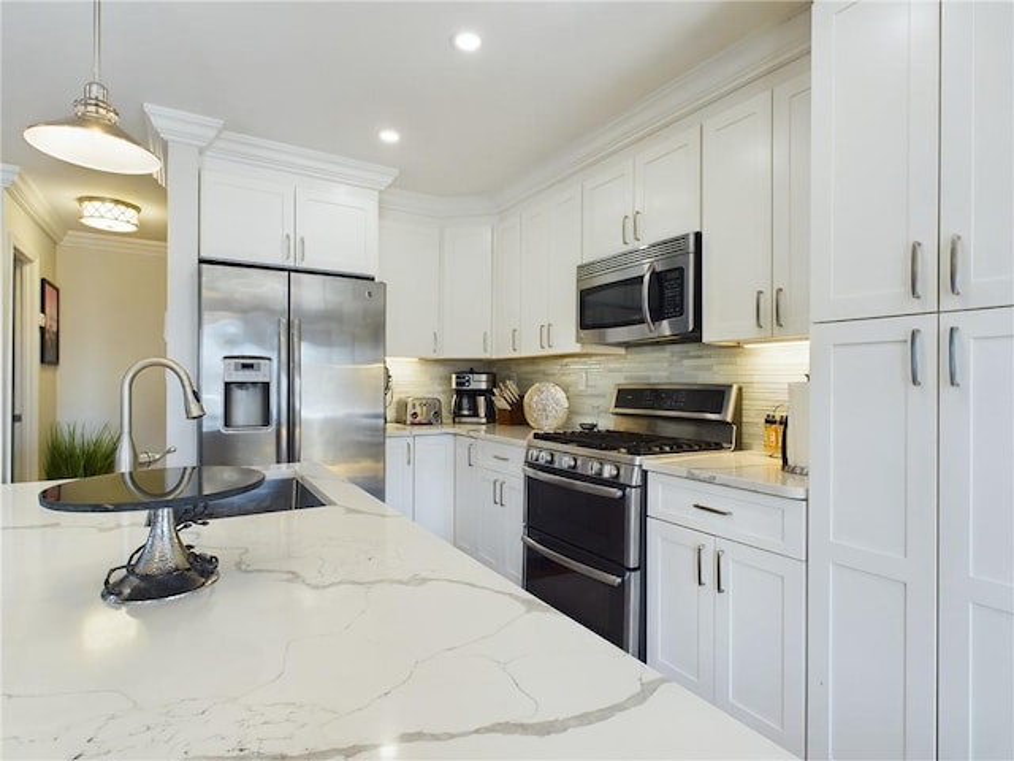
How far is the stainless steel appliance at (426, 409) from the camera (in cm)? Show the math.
Edges: (406, 411), (442, 411)
Actual size: about 25.2 cm
Size in the image = 442 - 406 = 36 px
Focal length: about 560 px
Depth = focal length * actual size / size in the image = 560 * 25.2 / 36 = 392.0 cm
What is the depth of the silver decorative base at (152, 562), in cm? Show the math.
Edges: (104, 577), (218, 577)
Actual size: about 17.6 cm
Size in the image = 218 - 104 = 114 px
Depth = focal length * actual size / size in the image = 560 * 17.6 / 114 = 86.5 cm
